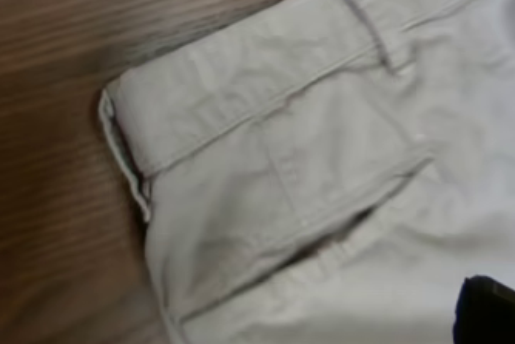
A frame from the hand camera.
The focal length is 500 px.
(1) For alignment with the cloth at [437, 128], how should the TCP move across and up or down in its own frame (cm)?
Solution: right 10.9 centimetres; down 4.3 centimetres
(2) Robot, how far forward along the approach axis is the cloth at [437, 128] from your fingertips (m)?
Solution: 0.152 metres
